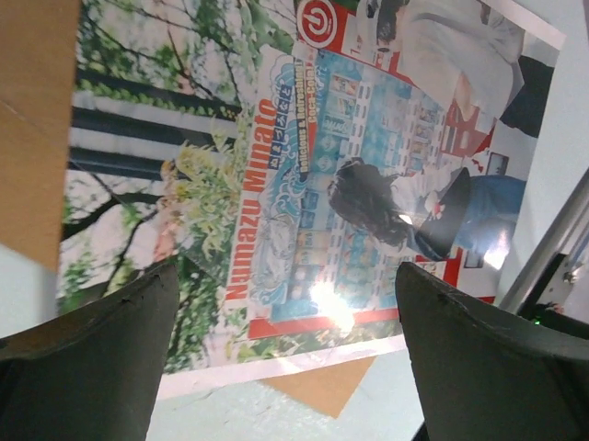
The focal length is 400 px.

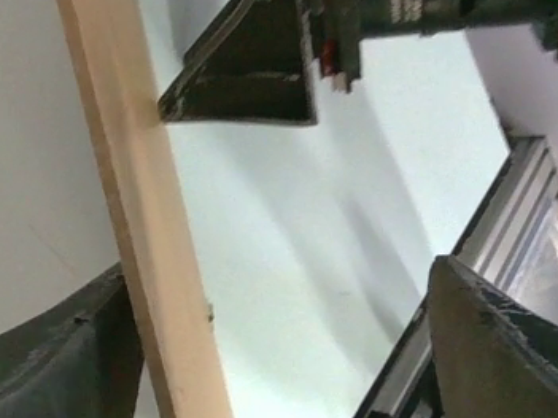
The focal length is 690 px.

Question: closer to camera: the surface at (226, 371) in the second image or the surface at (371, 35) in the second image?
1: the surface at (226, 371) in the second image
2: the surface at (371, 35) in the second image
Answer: 2

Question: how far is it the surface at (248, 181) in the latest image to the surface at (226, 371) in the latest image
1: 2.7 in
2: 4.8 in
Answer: 2

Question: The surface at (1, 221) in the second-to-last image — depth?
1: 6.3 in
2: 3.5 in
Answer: 1

